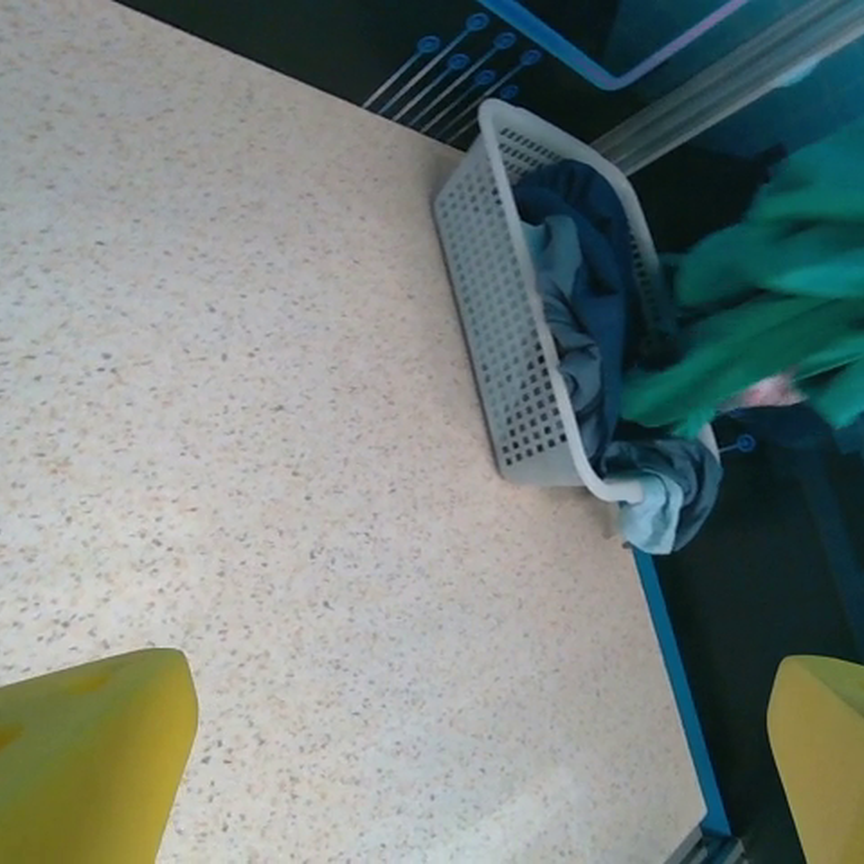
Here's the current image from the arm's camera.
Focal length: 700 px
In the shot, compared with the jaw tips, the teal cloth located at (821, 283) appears higher.
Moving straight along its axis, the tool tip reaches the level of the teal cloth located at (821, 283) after 36.1 cm.
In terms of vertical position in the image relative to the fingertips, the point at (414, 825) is further down.
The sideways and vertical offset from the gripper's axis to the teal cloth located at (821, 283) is 20.8 cm to the right and 4.1 cm down.
